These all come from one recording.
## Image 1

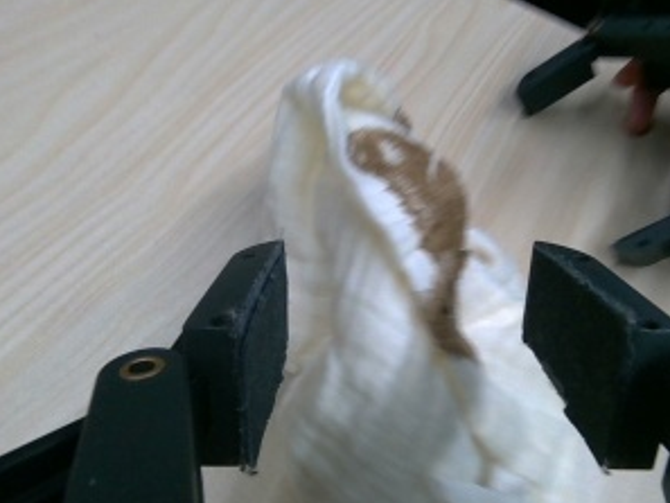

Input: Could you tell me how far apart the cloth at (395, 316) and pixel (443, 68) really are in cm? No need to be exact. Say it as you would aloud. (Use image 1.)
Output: twenty centimetres
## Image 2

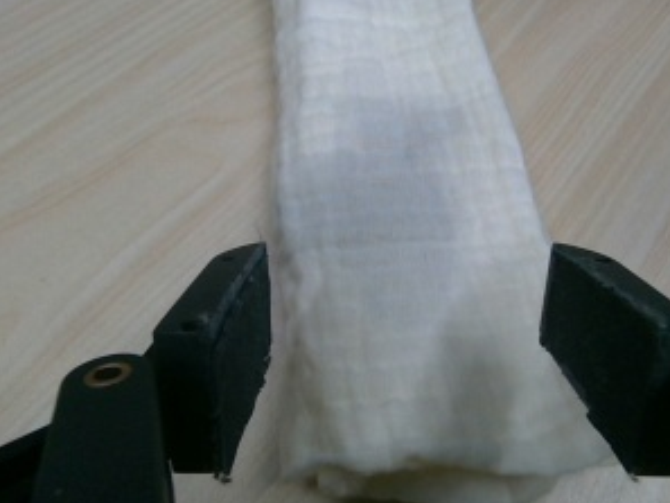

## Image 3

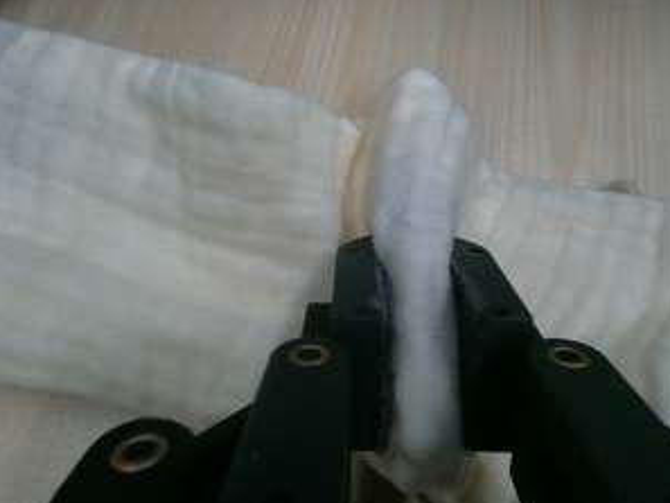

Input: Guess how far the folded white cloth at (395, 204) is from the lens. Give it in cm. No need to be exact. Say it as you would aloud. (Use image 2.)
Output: fifteen centimetres
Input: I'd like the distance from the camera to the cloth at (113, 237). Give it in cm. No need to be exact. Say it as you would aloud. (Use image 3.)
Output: ten centimetres
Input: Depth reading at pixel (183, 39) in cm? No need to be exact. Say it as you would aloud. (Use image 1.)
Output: twenty-five centimetres
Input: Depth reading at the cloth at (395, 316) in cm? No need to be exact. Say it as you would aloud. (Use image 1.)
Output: eleven centimetres
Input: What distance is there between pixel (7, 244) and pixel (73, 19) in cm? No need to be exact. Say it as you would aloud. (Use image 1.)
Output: thirteen centimetres
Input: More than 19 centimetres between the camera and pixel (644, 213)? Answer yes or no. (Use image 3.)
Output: no
